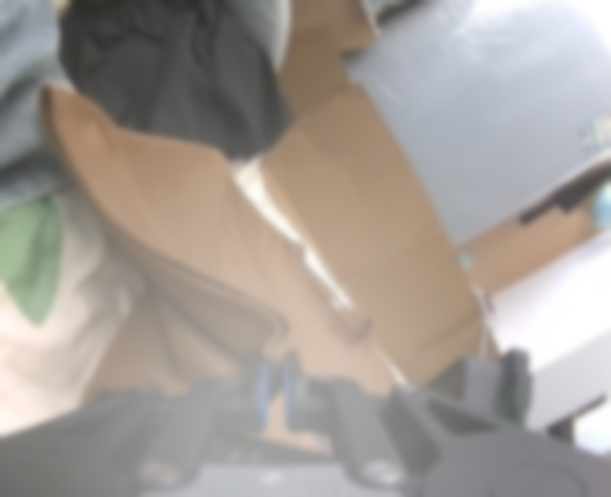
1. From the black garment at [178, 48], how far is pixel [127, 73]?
53 mm.
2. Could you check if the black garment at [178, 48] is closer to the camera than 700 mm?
Yes.
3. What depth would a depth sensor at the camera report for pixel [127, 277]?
185 mm.
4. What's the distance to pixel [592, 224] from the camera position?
850 mm.
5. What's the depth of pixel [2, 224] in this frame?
126 mm.
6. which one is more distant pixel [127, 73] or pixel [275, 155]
Pixel [275, 155].
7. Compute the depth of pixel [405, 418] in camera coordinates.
79 mm.
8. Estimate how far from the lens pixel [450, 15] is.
541 mm.
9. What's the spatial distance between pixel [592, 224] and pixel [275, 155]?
907 mm.
